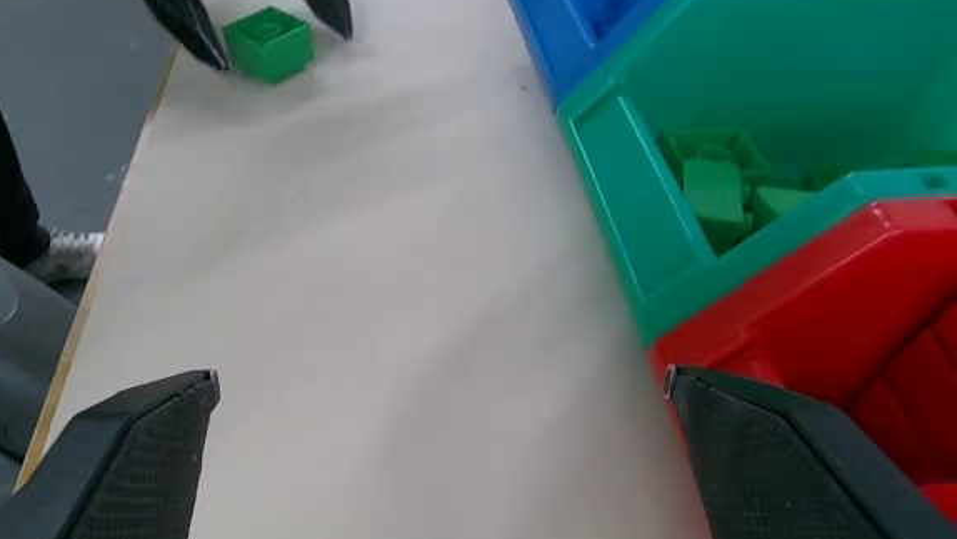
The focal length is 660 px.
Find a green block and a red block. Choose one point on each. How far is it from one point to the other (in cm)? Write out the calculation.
Green block: at (269, 44), depth ~ 32.2 cm
Red block: at (847, 324), depth ~ 17.0 cm
Gap across the image ~ 23.1 cm
Depth gap = 32.2 - 17.0 = 15.2 cm
Total distance = sqrt(gap across the image**2 + depth gap**2) = sqrt(23.1**2 + 15.2**2) = 27.7 cm
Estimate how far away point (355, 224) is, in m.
0.27
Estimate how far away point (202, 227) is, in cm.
27.4
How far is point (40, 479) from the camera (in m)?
0.07
